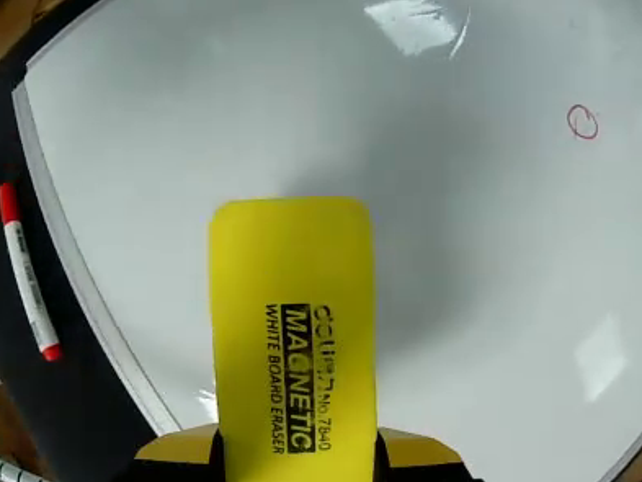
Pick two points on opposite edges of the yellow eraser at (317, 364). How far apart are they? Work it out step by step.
Physical size ≈ 4.2 cm
Endpoints: (217, 368), (373, 362)
Size in pixels = √((373 - 217)² + (368 - 362)²) = 156 px
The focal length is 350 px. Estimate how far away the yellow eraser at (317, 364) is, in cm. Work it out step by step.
Depth = focal length × physical size / size in pixels = 350 × 4.2 / 156 = 9.4 cm
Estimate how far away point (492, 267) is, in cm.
17.3
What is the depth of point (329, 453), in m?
0.087
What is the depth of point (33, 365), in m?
0.194
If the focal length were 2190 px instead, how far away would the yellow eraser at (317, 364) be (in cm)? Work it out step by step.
Depth = focal length × physical size / size in pixels = 2190 × 4.2 / 156 = 59.0 cm
